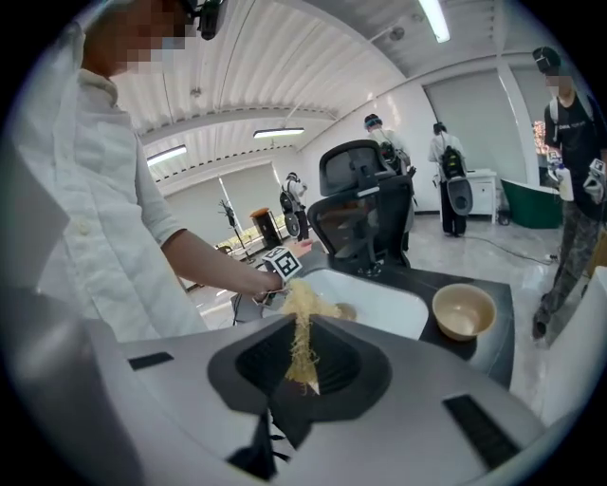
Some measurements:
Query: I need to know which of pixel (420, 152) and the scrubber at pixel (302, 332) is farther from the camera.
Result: Pixel (420, 152) lies farther out.
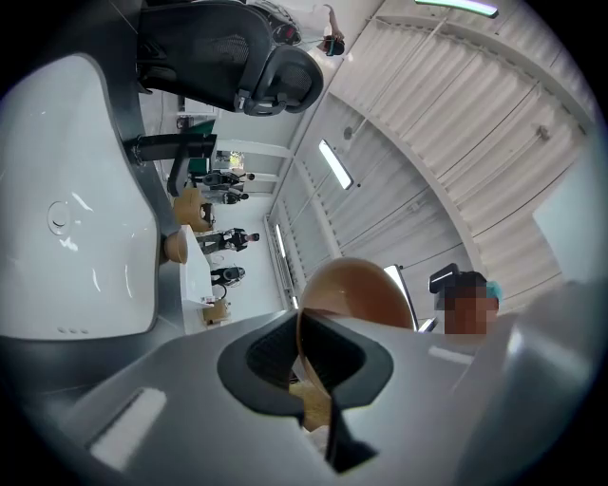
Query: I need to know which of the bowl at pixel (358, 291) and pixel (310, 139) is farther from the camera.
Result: Pixel (310, 139) lies farther out.
